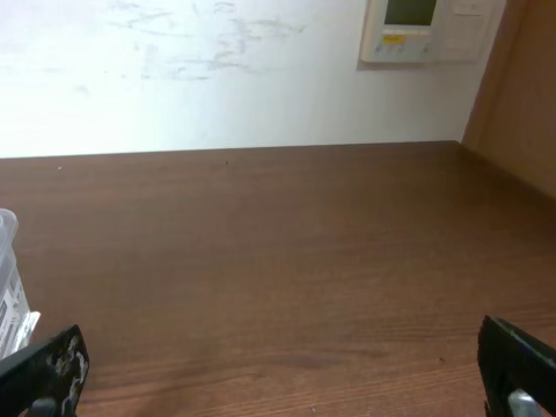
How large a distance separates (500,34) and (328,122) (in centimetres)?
31.2

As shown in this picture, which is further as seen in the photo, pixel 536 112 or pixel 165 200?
pixel 536 112

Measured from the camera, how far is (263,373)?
0.269m

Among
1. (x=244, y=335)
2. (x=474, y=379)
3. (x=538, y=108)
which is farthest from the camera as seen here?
(x=538, y=108)

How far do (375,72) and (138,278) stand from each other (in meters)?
0.482

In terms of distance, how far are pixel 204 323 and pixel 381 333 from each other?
14.5cm

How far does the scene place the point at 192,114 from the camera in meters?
0.574

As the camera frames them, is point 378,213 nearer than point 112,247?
No

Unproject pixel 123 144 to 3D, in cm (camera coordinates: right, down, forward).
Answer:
(-23.9, -9.9, 57.2)

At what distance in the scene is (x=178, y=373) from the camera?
0.263 m

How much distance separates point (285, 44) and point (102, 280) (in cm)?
41.1

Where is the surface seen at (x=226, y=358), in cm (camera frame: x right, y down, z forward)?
(-3.8, 11.1, 27.7)

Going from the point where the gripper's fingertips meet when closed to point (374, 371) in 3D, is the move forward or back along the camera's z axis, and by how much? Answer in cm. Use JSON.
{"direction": "forward", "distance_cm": 18.3}

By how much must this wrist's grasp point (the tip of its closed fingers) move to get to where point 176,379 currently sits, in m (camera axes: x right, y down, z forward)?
(-0.068, 0.085, 0.164)

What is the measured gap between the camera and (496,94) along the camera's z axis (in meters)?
0.649

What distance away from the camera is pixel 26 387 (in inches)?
2.61

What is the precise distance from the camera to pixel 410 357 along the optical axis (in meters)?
0.291

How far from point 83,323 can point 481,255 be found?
0.399 metres

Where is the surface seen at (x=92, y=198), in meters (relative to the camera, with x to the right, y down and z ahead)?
(-0.232, -0.012, 0.459)

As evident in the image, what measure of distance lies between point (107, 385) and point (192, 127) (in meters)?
0.416

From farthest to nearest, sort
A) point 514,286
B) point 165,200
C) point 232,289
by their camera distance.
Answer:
point 165,200 → point 514,286 → point 232,289

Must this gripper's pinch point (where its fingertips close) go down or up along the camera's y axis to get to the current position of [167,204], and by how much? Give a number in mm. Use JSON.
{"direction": "up", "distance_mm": 40}

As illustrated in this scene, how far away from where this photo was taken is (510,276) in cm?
38.8

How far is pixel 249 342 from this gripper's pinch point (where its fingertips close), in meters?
0.209

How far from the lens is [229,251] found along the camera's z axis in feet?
1.270

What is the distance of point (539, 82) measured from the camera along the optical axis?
1.885 feet

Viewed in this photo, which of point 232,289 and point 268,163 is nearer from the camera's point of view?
point 232,289
